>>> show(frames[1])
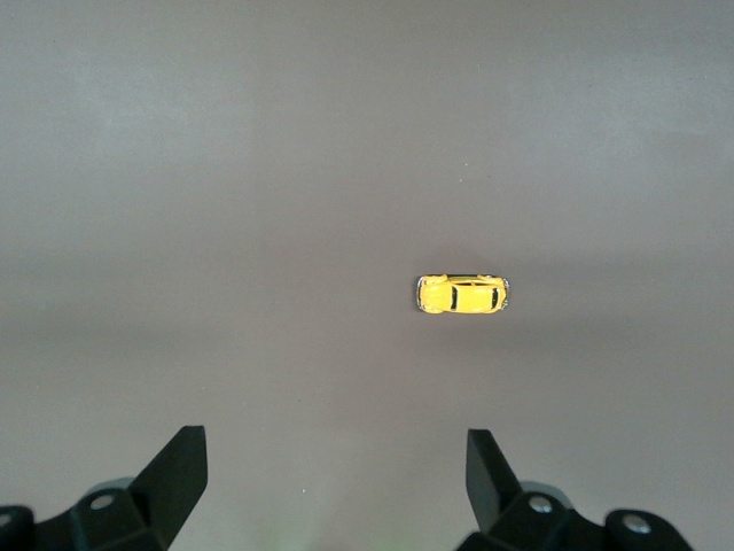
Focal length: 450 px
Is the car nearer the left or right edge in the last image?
right
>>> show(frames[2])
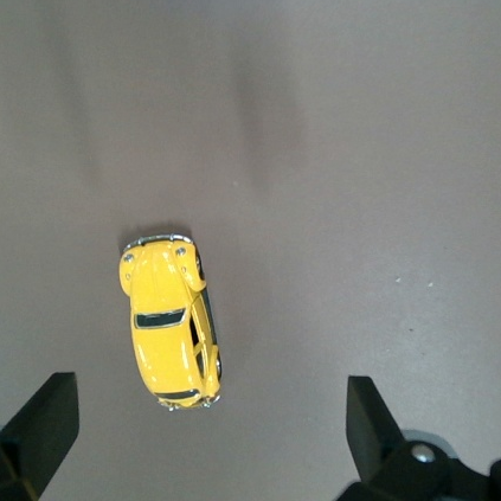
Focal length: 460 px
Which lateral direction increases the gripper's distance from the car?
right
